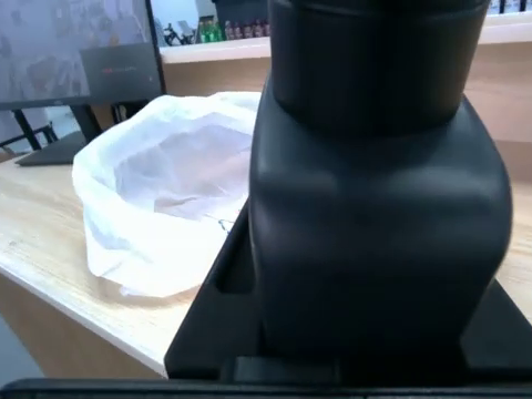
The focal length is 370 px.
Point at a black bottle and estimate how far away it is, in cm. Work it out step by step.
Location: (381, 210)
Endpoints: (251, 179), (508, 179)
Span in the image = 508 - 251 = 257 px
True span ≈ 3.8 cm
Distance = focal length · true span / span in the image = 370 · 3.8 / 257 = 5.5 cm
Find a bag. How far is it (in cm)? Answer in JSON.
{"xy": [162, 170], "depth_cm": 51.4}
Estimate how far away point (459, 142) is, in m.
0.056
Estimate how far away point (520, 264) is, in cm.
33.1
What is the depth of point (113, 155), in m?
0.443
